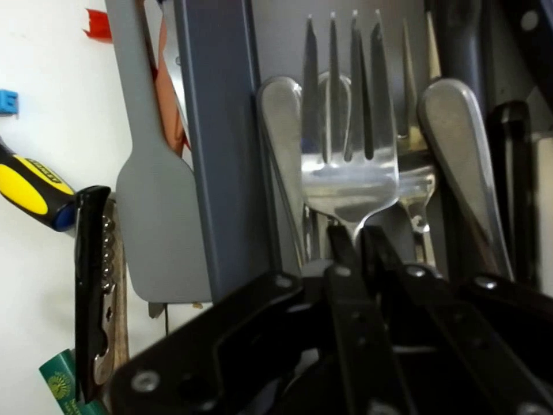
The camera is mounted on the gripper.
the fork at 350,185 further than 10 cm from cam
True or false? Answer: true
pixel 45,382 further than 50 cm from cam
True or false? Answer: false
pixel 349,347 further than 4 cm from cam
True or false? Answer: true
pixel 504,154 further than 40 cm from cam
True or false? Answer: false
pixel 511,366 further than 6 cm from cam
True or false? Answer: true
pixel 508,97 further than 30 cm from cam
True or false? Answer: false
